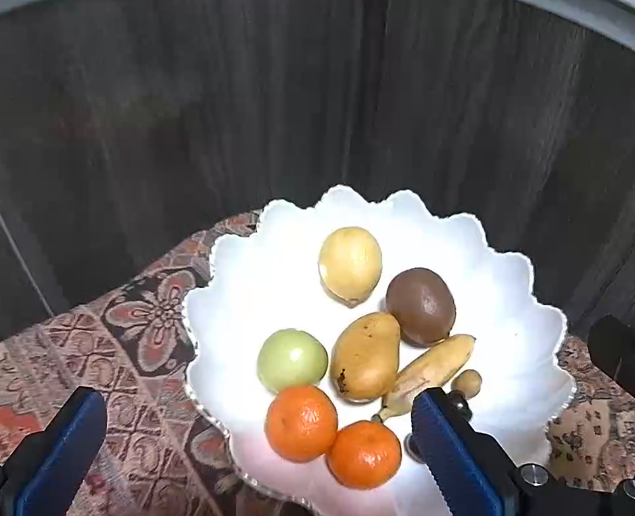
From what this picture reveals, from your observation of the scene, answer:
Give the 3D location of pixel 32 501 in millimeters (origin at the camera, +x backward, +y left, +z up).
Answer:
(-56, 56, -49)

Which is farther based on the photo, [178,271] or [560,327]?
[178,271]

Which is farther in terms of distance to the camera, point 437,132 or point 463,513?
point 437,132

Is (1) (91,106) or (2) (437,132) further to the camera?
(2) (437,132)

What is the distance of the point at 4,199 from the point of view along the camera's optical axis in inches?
10.53

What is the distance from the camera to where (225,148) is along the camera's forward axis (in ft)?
1.374

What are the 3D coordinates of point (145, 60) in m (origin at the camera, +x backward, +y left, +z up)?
(-0.299, 0.142, 0.175)

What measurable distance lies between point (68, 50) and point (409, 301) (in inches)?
13.09

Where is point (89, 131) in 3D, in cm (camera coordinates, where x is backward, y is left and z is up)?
(-29.7, 19.3, 11.3)

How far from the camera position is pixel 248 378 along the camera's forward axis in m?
0.270

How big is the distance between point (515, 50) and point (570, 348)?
0.290m

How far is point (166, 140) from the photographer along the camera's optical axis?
0.361 metres

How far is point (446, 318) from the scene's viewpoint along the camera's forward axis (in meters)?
0.301

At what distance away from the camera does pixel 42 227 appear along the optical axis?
0.309 metres

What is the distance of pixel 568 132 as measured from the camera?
322 millimetres

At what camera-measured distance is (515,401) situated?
26.6 centimetres

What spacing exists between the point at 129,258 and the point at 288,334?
0.769ft

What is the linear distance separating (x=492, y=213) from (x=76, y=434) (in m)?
0.449

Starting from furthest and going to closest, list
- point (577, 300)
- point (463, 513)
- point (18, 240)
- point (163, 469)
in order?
point (577, 300), point (18, 240), point (163, 469), point (463, 513)

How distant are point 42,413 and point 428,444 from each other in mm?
290

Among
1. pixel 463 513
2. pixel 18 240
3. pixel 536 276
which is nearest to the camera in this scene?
pixel 463 513

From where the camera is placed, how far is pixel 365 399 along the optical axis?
0.264m

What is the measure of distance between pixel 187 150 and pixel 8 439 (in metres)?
0.316
